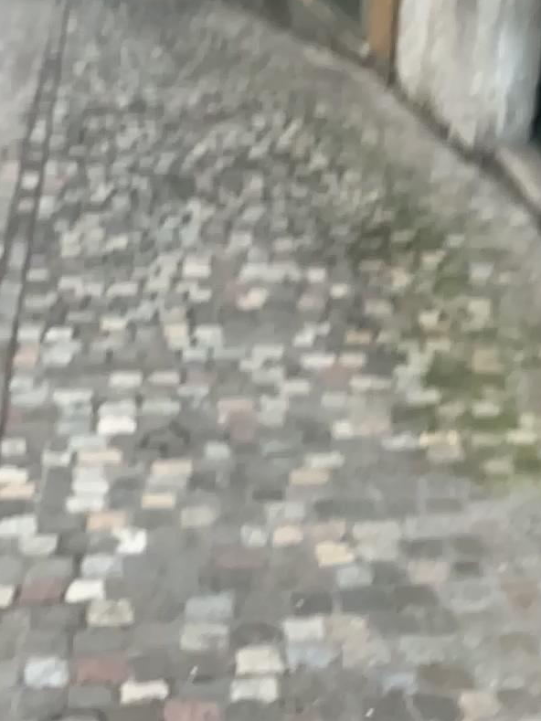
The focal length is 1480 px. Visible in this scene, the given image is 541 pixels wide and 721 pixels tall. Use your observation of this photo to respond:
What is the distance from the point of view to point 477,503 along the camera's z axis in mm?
3493

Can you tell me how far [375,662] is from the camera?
9.37 ft

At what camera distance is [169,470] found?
363 centimetres

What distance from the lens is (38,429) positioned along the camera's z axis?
3.84m

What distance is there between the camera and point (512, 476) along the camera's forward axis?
3636 mm

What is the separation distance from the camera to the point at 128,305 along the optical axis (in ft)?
15.7

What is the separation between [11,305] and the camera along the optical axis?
186 inches

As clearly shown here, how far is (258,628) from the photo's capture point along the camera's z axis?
117 inches
